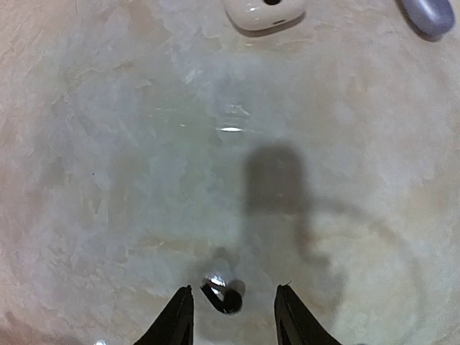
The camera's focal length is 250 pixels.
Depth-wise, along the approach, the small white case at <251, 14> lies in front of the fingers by 0.097 m.
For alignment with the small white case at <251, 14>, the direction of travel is right.
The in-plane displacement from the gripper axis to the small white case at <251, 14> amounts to 0.012 m to the right and 0.121 m up.
